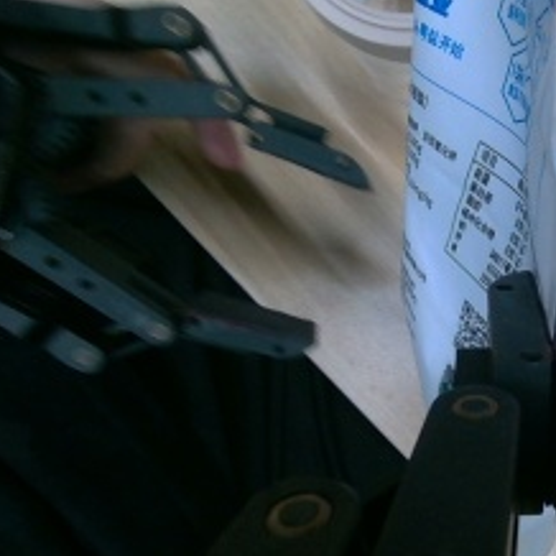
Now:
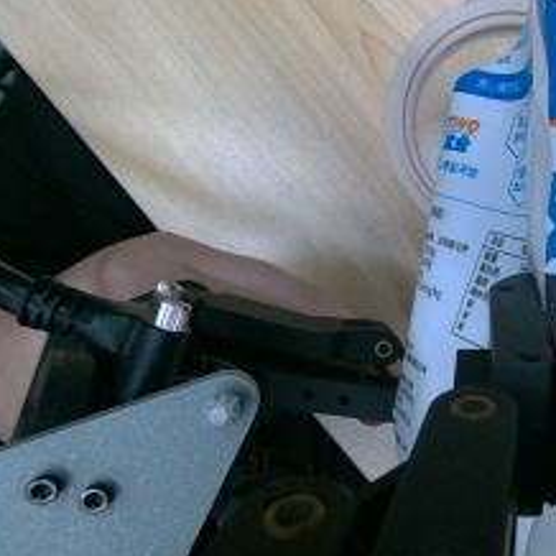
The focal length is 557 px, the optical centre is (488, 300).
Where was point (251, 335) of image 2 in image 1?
moved
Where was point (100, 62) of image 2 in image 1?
out of view
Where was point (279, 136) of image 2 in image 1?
out of view
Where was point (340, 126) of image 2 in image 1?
out of view
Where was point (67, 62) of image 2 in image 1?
out of view
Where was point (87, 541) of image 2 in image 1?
moved
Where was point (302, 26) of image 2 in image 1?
out of view
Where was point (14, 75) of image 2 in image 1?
out of view
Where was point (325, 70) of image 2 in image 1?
out of view
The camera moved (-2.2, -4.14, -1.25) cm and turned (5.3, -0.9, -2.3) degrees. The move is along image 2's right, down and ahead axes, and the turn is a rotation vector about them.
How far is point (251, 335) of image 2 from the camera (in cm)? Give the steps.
In image 1: it moved, so can't triangulate
Depth by eye ≈ 15.6 cm
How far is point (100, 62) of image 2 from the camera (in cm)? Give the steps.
In image 1: out of view, so can't triangulate
Depth by eye ≈ 27.0 cm
